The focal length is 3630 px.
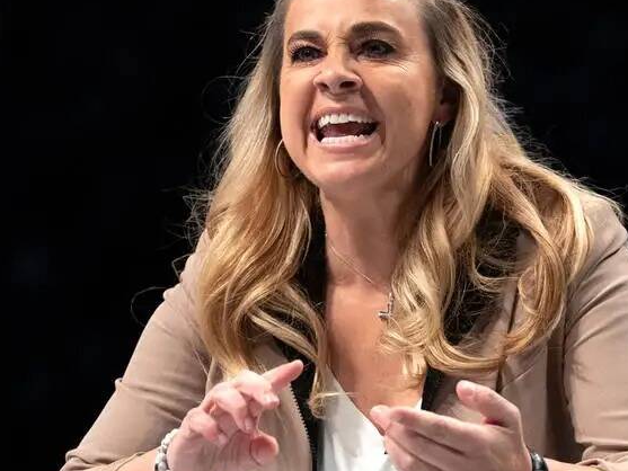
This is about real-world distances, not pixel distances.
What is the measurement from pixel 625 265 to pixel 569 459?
0.65ft

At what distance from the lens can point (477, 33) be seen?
4.04m

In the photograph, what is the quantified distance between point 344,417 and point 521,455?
0.57 m

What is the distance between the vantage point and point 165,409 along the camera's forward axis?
3619mm

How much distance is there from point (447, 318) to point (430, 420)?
2.31ft

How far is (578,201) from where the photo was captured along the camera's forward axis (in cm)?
362

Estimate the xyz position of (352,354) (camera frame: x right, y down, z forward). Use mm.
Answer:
(38, 119, 3642)

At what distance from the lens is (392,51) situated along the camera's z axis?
3656mm

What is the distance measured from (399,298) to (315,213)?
0.31 meters

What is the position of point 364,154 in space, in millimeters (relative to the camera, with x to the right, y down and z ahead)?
(50, -79, 3559)

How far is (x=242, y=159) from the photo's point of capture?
3855 mm

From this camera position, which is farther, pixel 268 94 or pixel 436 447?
pixel 268 94

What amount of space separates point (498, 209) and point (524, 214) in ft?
0.29

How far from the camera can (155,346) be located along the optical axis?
3.65m

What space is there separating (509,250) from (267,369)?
0.91ft

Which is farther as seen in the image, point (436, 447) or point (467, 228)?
point (467, 228)

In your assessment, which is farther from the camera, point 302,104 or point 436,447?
point 302,104

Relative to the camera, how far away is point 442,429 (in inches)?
112

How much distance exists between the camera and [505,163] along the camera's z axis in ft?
12.4

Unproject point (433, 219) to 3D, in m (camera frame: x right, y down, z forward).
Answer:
(0.12, -0.02, 3.68)

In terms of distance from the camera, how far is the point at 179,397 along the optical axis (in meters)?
3.63
